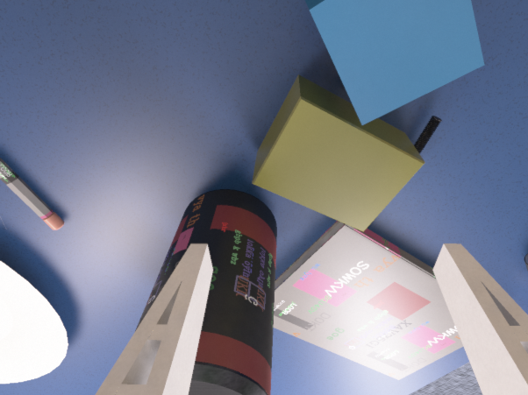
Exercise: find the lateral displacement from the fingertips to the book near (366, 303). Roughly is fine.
right 6 centimetres
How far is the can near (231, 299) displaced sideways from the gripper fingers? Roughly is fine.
left 3 centimetres
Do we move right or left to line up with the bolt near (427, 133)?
right
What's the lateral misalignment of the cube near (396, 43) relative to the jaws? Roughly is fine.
right 3 centimetres
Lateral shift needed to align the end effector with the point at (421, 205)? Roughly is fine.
right 8 centimetres
